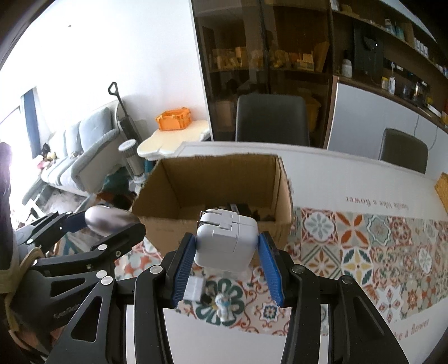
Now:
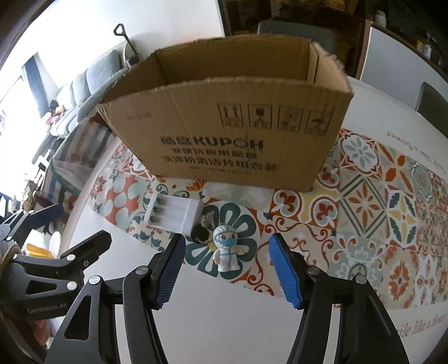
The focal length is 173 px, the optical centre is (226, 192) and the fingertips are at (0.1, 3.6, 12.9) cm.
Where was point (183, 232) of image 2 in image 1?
[195, 299]
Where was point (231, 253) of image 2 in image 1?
[228, 310]
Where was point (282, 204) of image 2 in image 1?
[259, 276]
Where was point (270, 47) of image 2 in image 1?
[248, 163]
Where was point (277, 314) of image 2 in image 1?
[262, 347]
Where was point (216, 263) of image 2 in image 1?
[219, 316]
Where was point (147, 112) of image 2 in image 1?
[172, 230]
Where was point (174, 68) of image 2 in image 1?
[178, 180]
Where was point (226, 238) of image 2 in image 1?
[224, 301]
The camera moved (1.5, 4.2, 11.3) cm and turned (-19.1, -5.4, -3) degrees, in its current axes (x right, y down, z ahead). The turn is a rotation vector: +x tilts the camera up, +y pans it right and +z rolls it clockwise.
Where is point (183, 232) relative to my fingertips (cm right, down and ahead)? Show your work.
Match in image 1: (195, 299)
Lens distortion: too large to triangulate
Estimated depth ~ 19.6 cm
Right of the camera ~ -5.1 cm
Down from the camera ~ 4.7 cm
From the fingertips = (right, down, depth) - fingertips = (-5.1, 4.7, 19.6) - (0.1, 3.6, 12.9) = (-5.2, 1.1, 6.7) cm
Is that point where the fingertips would close? no
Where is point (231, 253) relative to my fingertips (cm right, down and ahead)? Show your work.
Match in image 1: (228, 310)
Lens distortion: too large to triangulate
Estimated depth ~ 17.4 cm
Right of the camera ~ 0.5 cm
Down from the camera ~ 6.4 cm
From the fingertips = (right, down, depth) - fingertips = (0.5, 6.4, 17.4) - (0.1, 3.6, 12.9) = (0.4, 2.8, 4.5) cm
Is that point where the fingertips would close? no
